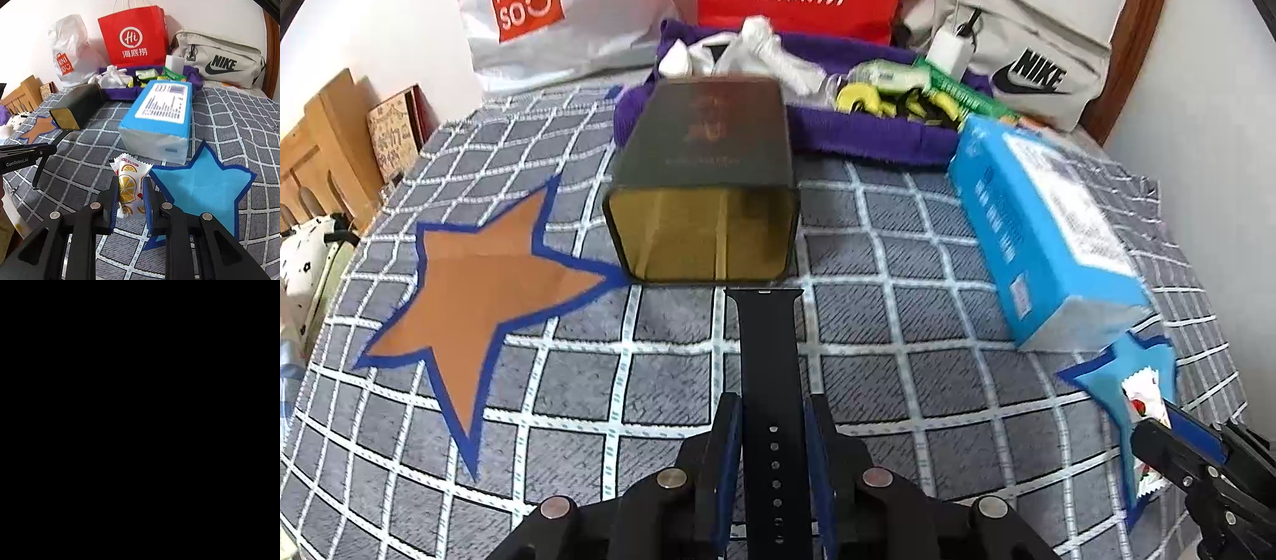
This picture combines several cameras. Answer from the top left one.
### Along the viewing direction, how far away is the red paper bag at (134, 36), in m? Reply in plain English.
The z-distance from the camera to the red paper bag at (134, 36) is 0.363 m.

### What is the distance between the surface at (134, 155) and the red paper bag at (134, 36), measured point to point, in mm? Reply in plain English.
The distance from the surface at (134, 155) to the red paper bag at (134, 36) is 421 mm.

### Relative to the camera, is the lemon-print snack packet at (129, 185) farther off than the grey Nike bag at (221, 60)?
no

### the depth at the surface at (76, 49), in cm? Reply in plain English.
In camera coordinates, the surface at (76, 49) has a depth of 36.5 cm.

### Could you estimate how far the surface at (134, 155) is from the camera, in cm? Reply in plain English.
The surface at (134, 155) lies at roughly 19.8 cm from the camera.

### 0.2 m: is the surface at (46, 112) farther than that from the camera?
yes

